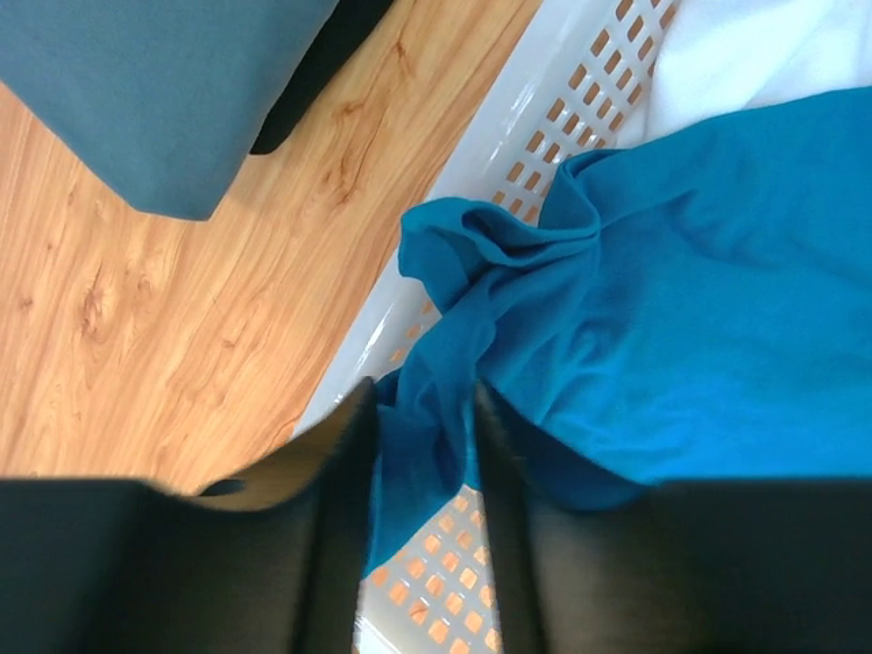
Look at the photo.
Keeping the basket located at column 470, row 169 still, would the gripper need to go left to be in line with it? no
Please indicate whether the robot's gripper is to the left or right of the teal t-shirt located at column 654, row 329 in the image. left
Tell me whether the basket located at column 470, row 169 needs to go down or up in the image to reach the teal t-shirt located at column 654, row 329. down
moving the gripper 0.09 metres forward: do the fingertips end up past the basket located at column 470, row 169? yes
